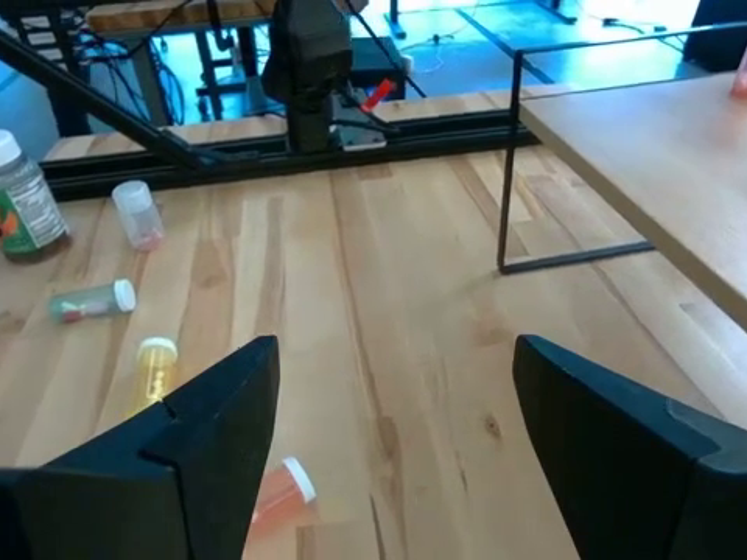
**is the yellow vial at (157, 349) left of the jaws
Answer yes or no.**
Yes.

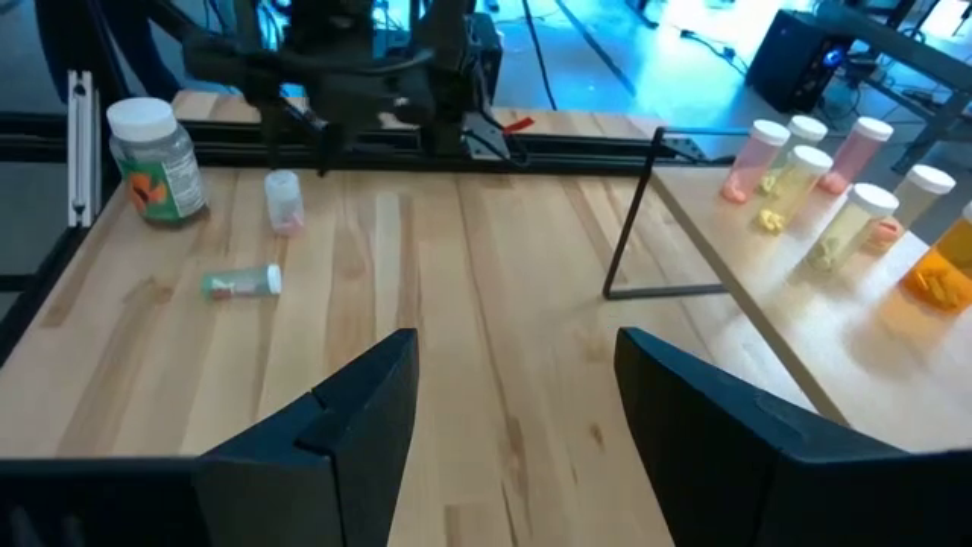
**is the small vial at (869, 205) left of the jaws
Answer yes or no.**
No.

